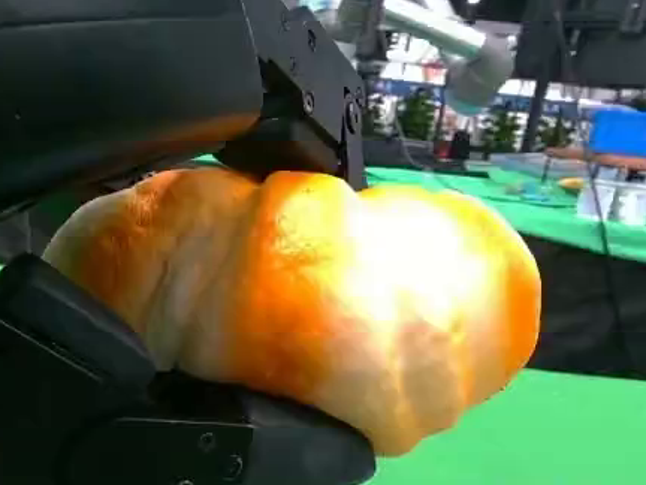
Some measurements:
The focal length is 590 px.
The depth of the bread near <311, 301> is 10.2 cm.
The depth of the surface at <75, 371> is 7.8 cm.
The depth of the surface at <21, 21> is 6.1 cm.
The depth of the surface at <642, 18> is 217.1 cm.
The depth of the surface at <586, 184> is 97.2 cm.
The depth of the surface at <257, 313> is 10.0 cm.
